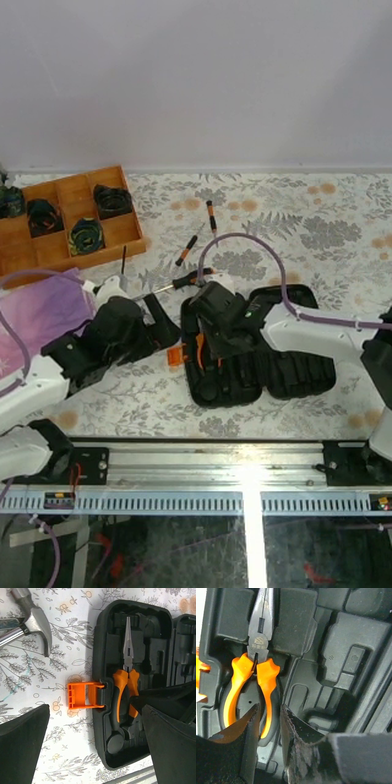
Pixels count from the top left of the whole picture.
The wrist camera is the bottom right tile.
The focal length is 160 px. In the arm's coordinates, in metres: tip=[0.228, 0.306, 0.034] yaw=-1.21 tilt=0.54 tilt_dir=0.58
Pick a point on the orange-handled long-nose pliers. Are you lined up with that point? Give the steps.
Orange-handled long-nose pliers: at (266, 673)
Spot straight below the gripper: (269, 707)
Gap right in the picture ≈ -0.001 m
Gap up in the picture ≈ 0.035 m
Picture right, in the arm's axes = (cos(yaw), sin(yaw)) = (cos(-1.21), sin(-1.21)) = (0.353, -0.936)
Picture up, in the arm's axes = (-sin(yaw), cos(yaw)) = (0.936, 0.353)
Move = gap right × picture right + gap up × picture up = -0.001 × (0.353, -0.936) + 0.035 × (0.936, 0.353) = (0.032, 0.013) m
Goal = tip + move = (0.228, 0.306) + (0.032, 0.013) = (0.260, 0.319) m
Distance to move = √(0.032² + 0.013²) = 0.035 m
Lined up (within 0.02 m)? 0.035 ≥ 0.02, so no
